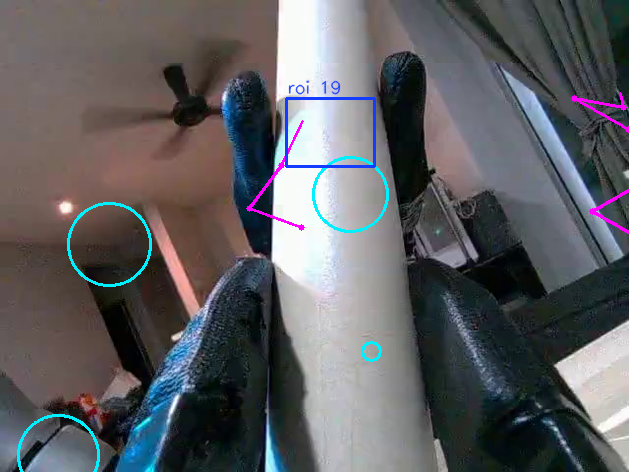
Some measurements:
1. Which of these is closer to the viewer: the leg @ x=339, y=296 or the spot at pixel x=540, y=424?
Looks like the spot at pixel x=540, y=424.
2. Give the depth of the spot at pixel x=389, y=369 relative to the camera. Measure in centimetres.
Around 8.2 centimeters.
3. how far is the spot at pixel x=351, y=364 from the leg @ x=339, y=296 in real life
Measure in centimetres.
roughly 1.5 centimeters
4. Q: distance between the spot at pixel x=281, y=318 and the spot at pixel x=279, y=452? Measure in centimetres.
About 2.8 centimeters.
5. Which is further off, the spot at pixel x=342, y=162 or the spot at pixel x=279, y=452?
The spot at pixel x=342, y=162 is more distant.
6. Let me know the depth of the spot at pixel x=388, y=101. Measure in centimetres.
Depth: 12.2 centimeters.
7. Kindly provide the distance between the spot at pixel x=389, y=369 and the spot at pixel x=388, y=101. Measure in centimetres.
About 8.1 centimeters.
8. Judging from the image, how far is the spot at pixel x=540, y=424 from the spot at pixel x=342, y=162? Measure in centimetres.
I get 7.3 centimeters.
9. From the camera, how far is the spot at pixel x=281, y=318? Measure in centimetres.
Approximately 9.1 centimeters.
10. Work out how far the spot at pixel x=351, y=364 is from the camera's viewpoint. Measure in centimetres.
The spot at pixel x=351, y=364 sits about 8.1 centimeters away.
